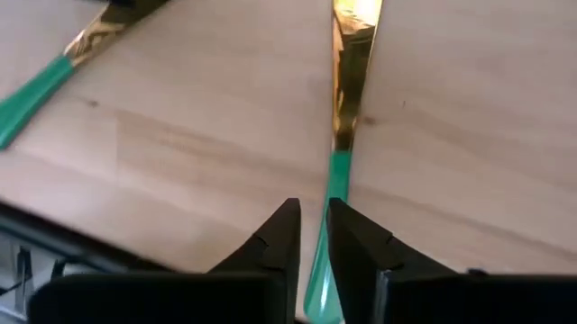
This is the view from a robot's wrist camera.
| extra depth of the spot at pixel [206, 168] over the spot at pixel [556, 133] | 0.046 m |
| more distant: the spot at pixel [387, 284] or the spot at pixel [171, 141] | the spot at pixel [171, 141] |
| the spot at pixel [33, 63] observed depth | 0.169 m |
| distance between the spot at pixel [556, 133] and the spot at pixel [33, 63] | 0.261 m |
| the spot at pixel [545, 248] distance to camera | 0.128 m |
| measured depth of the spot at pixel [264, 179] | 0.153 m |
